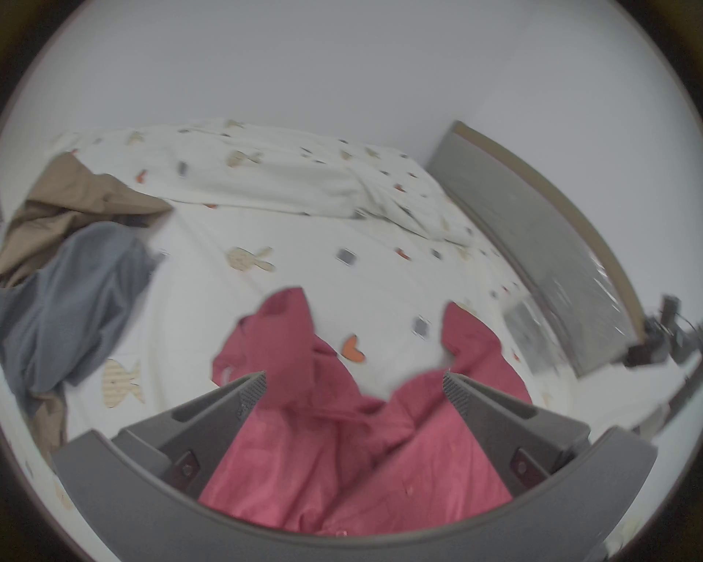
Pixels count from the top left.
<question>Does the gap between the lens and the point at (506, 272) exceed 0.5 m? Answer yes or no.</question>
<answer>yes</answer>
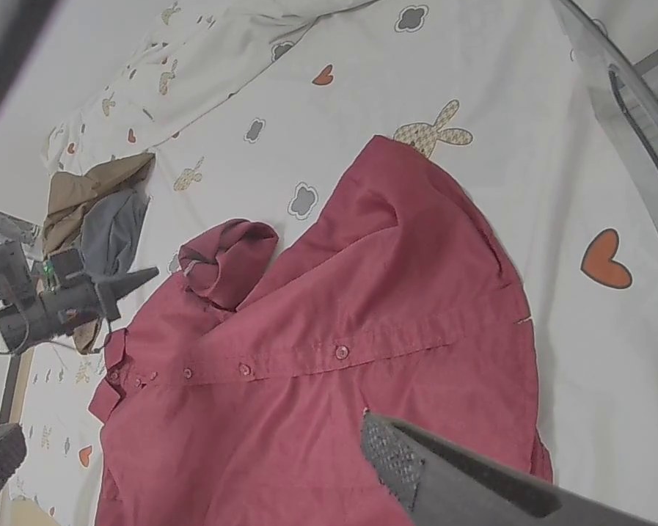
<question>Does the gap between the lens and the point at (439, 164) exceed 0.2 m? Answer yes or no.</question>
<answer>yes</answer>
